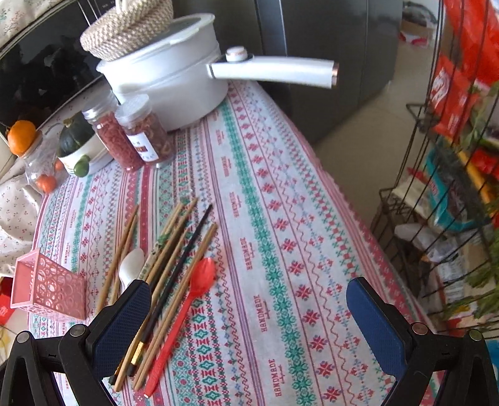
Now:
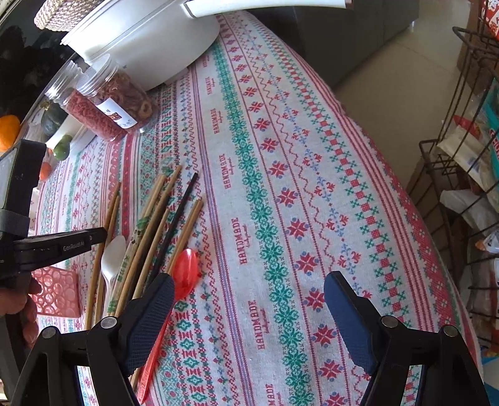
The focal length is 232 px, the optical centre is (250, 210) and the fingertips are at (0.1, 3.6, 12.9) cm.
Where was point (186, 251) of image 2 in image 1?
[206, 259]
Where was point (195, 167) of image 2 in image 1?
[209, 200]
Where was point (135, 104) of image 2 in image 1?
[160, 142]
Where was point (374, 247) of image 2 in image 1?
[342, 256]
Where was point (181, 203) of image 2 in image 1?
[198, 226]
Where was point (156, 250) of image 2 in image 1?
[175, 260]
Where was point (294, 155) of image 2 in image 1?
[286, 196]
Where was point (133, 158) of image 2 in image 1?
[151, 187]
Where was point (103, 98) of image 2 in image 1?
[135, 131]
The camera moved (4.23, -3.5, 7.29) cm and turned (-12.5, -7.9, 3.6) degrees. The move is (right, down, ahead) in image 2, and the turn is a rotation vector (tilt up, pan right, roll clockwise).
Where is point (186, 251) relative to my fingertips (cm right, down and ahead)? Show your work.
Same point in image 1: (206, 259)
Lens distortion: small
With the camera's turn undone = (206, 259) rotated by (12.5, 7.9, -3.6) degrees = (241, 209)
Shift in x = 241 − 186 = 55 px
Pixels from centre = 241 − 250 = -9 px
Depth = (focal length × move right − pixels from centre × move ahead) / shift = (232 × 4.23 − (-9) × 7.29) / 55 = (981.36 − (-65.61)) / 55 = 1046.97 / 55 = 19.0 cm
Right of the camera ≈ -5.5 cm
Down from the camera ≈ 3.5 cm
From the fingertips = (right, down, depth) − fingertips = (-5.5, 3.5, 19.0) − (0.1, 3.6, 12.9) = (-5.6, -0.1, 6.1) cm
Between the fingers? no
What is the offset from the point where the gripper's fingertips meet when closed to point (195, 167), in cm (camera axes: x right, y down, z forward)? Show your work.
Same point in image 1: (209, 200)
Lens distortion: small
With the camera's turn undone = (209, 200) rotated by (12.5, 7.9, -3.6) degrees = (239, 150)
Shift in x = 239 − 195 = 44 px
Pixels from centre = 239 − 250 = -11 px
Depth = (focal length × move right − pixels from centre × move ahead) / shift = (232 × 4.23 − (-11) × 7.29) / 44 = (981.36 − (-80.19)) / 44 = 1061.55 / 44 = 24.1 cm
Right of the camera ≈ -5.9 cm
Down from the camera ≈ -4.6 cm
From the fingertips = (right, down, depth) − fingertips = (-5.9, -4.6, 24.1) − (0.1, 3.6, 12.9) = (-6.0, -8.2, 11.2) cm
Between the fingers? no
